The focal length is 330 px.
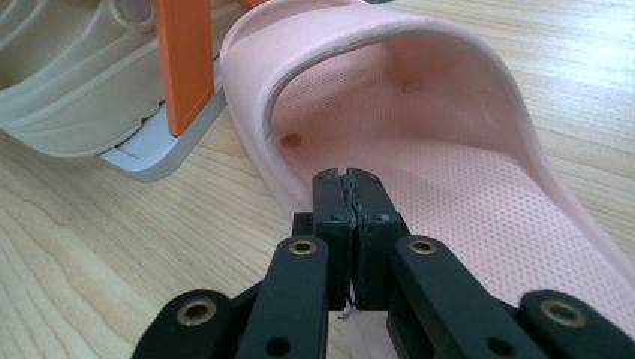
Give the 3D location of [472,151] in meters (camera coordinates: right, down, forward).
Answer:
(0.071, -0.013, 0.149)

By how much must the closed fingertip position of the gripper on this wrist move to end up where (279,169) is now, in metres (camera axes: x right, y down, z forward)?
(-0.021, -0.010, -0.005)

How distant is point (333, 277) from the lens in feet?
0.26

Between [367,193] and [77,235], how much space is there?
188 millimetres

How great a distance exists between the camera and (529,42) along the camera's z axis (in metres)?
0.18

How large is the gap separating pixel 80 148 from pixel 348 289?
191 millimetres

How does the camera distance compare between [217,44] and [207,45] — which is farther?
[217,44]

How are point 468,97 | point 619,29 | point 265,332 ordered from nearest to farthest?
point 265,332, point 468,97, point 619,29

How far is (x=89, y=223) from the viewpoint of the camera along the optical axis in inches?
7.62

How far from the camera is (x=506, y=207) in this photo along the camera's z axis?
0.12 metres

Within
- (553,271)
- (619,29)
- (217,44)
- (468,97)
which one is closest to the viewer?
(553,271)

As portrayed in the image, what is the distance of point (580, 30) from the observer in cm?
17.4

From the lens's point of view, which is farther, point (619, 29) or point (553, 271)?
point (619, 29)

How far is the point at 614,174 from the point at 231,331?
0.16m

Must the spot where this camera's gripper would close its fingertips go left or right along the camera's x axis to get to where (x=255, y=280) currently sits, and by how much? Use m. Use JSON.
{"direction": "left", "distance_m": 0.037}

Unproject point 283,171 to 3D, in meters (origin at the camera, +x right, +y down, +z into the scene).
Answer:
(-0.011, -0.003, 0.109)

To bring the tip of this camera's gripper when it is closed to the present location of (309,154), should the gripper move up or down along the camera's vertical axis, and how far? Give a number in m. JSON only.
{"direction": "up", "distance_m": 0.019}

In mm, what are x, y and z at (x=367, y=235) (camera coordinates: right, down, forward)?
(12, 13, 77)

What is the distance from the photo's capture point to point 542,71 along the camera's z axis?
167mm

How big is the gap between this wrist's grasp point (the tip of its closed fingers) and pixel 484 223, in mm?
56

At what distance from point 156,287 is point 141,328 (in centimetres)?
1.9

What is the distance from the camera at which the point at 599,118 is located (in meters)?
0.15

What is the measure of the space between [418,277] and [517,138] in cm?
10.0

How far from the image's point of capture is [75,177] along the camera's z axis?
0.22m

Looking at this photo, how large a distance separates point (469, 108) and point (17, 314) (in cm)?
25.1

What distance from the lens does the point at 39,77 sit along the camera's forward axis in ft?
0.54

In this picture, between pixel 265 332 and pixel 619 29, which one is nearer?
pixel 265 332
